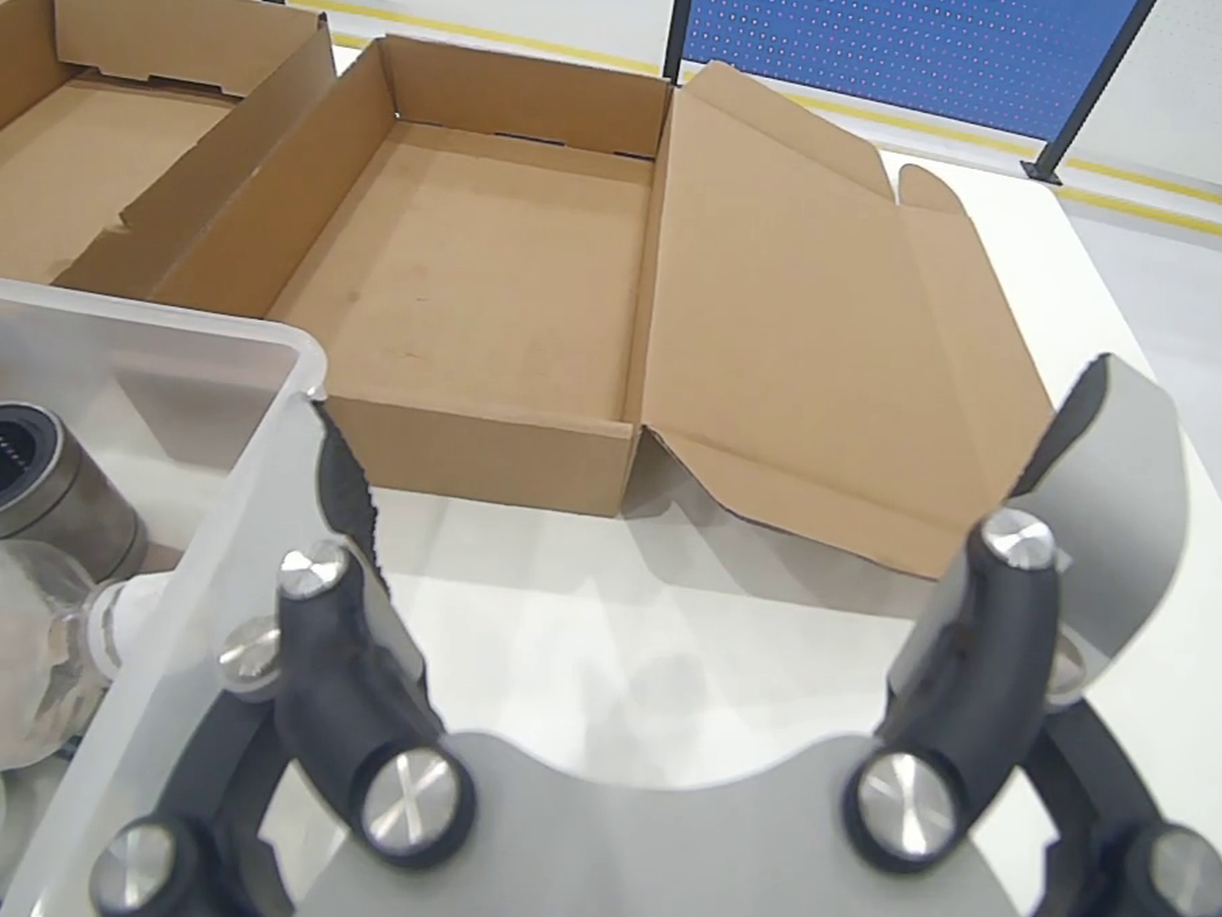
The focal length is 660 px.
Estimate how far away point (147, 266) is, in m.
0.32
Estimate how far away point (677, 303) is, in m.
0.32
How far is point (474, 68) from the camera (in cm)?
47.2
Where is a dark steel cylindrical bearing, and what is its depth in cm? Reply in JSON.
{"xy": [21, 492], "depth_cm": 19.8}
